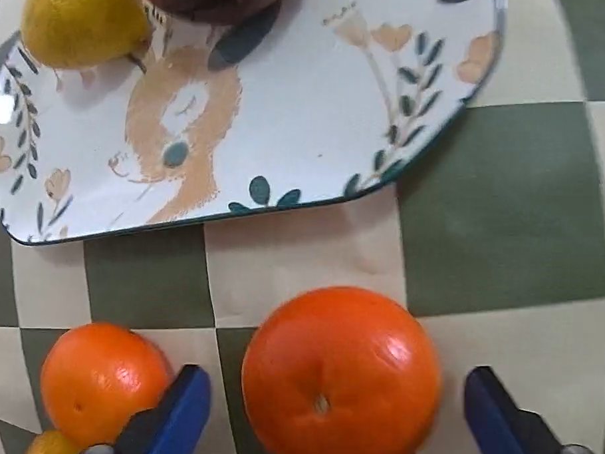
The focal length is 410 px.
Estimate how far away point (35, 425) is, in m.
0.207
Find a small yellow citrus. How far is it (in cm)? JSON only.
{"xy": [81, 16], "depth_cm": 12.4}
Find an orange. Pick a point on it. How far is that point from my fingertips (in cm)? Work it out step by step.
Where the fingertips would meet: at (337, 376), depth: about 12.9 cm
Orange: at (340, 371), depth: about 10.6 cm
Ahead = object depth - fingertip depth = 10.6 - 12.9 = -2.3 cm
Right of the fingertips: about 0.0 cm
Down from the fingertips: about -0.8 cm
Total distance = sqrt(ahead^2 + right^2 + down^2) = sqrt((-2.3)^2 + 0.0^2 + (-0.8)^2) = 2.4 cm
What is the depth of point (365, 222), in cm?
14.9
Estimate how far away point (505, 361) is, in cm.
13.8
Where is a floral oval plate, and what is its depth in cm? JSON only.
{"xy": [306, 104], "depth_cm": 14.4}
